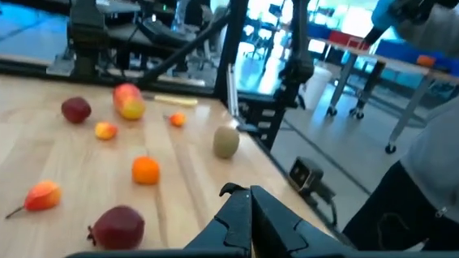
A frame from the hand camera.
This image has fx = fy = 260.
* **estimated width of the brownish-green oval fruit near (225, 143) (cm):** 4.6
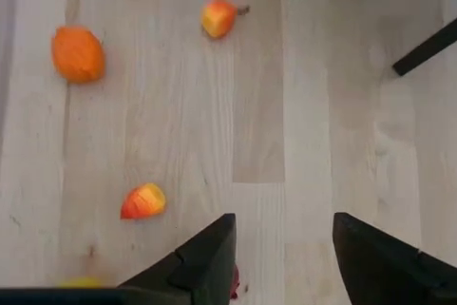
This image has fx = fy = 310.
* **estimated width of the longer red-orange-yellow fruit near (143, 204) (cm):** 3.3
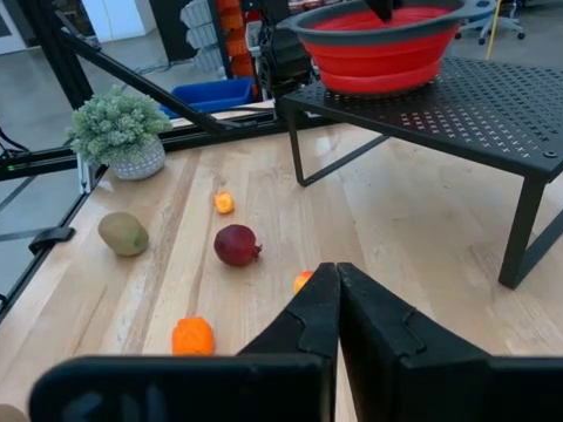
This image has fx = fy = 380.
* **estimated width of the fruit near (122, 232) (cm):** 6.5
